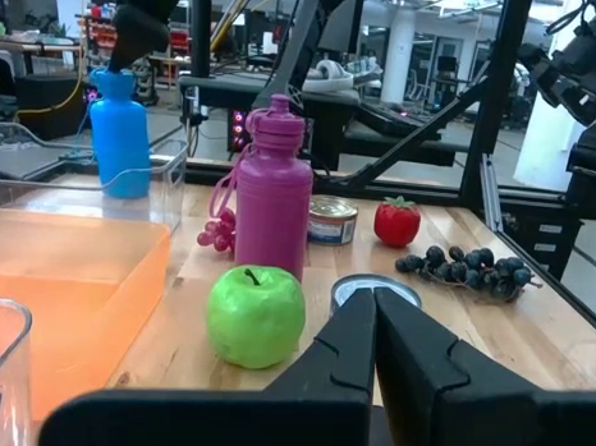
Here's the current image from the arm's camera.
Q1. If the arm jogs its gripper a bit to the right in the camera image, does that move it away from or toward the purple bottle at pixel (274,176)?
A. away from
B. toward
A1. A. away from

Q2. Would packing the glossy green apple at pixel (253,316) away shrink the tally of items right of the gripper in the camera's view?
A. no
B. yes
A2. A. no

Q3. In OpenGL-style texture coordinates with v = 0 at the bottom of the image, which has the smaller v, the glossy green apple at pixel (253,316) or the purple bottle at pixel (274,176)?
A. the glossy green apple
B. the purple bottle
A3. A. the glossy green apple

